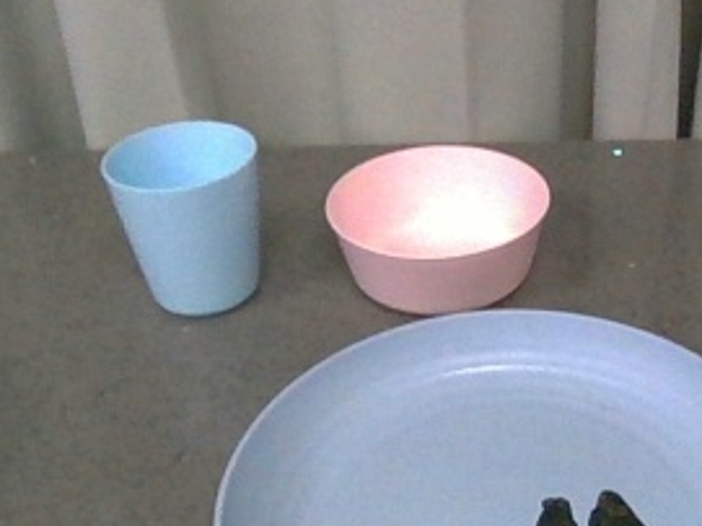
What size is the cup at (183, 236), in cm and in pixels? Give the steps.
Physical size ≈ 10.1 cm
Endpoints: (176, 124), (189, 315)
Size in pixels = √((189 − 176)² + (315 − 124)²) = 191 px
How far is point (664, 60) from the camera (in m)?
0.666
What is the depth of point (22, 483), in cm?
43.6
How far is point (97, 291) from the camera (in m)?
0.558
